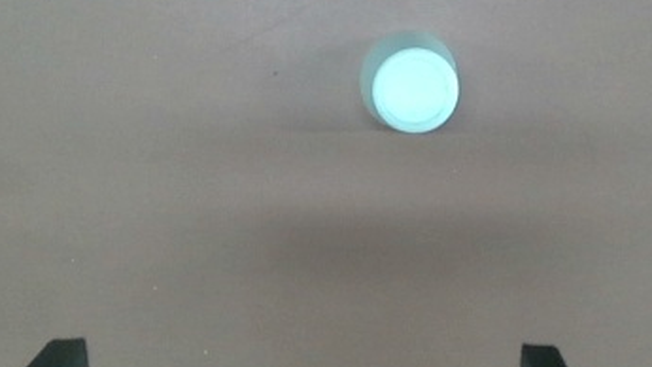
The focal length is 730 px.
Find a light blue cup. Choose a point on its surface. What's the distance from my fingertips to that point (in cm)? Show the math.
Where the fingertips would meet: at (311, 362), depth: about 16.4 cm
Light blue cup: at (407, 78), depth: about 47.4 cm
Ahead = object depth - fingertip depth = 47.4 - 16.4 = 31.0 cm
Right of the fingertips: about 4.1 cm
Down from the fingertips: about -7.1 cm
Total distance = sqrt(ahead^2 + right^2 + down^2) = sqrt(31.0^2 + 4.1^2 + (-7.1)^2) = 32.1 cm
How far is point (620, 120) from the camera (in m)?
0.56
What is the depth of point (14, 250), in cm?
57.6
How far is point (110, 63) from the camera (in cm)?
55.9
